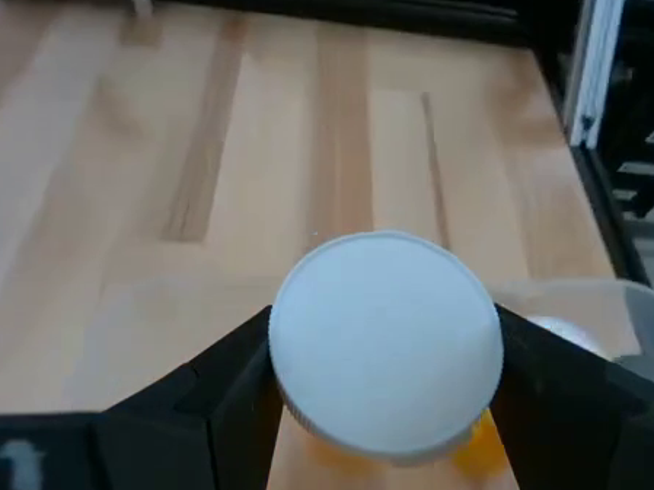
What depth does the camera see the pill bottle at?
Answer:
8.5 cm, roughly.
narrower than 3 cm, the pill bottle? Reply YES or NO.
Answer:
NO
